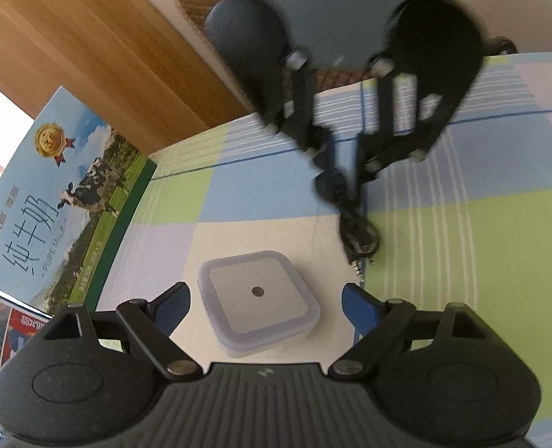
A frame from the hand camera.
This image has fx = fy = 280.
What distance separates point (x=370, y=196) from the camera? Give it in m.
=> 0.186 m
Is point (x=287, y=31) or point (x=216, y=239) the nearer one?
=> point (x=287, y=31)
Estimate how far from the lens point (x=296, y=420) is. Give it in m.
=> 0.045 m
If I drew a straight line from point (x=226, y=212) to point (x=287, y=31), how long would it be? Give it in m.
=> 0.175 m
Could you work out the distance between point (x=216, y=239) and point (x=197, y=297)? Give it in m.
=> 0.055 m
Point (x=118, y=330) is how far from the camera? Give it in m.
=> 0.084 m
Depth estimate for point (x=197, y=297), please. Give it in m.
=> 0.228 m
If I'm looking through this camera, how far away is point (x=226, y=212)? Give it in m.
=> 0.261 m
